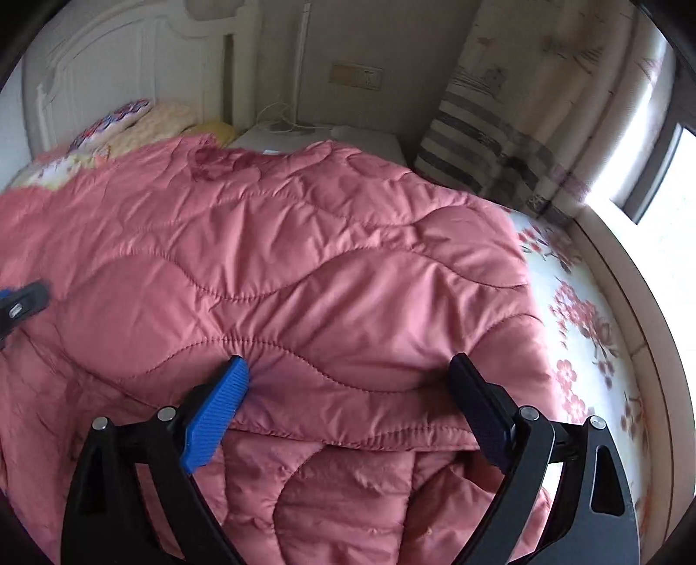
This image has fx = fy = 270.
Between the point at (287, 390) and the point at (393, 490), what's the distance? (in centimetres) Number only.

6.0

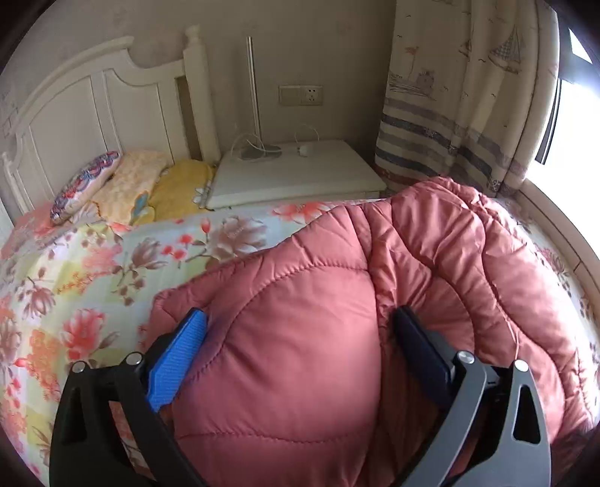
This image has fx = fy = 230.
Between the point at (178, 67) and the point at (240, 404), what's the distance? (in centimetres) Number only.

94.4

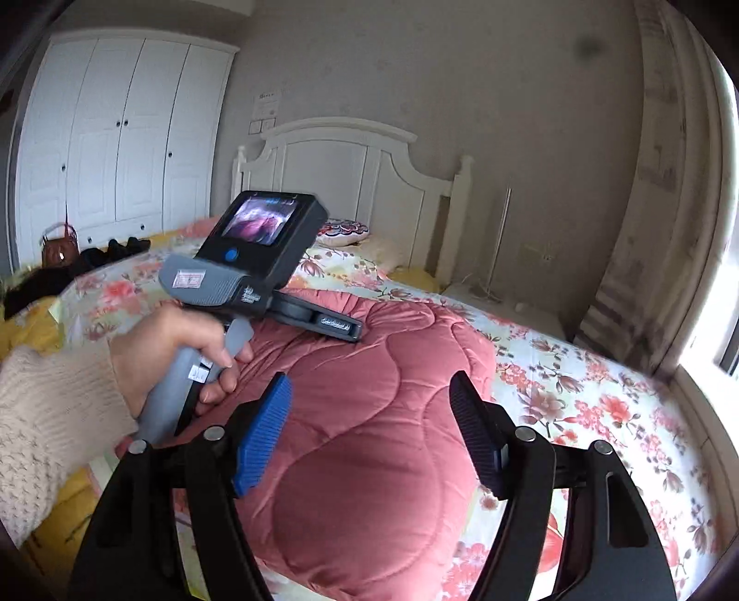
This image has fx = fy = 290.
Between the point at (498, 223) and the point at (367, 214), what's the distance? (in centimetres) Number only.

56.4

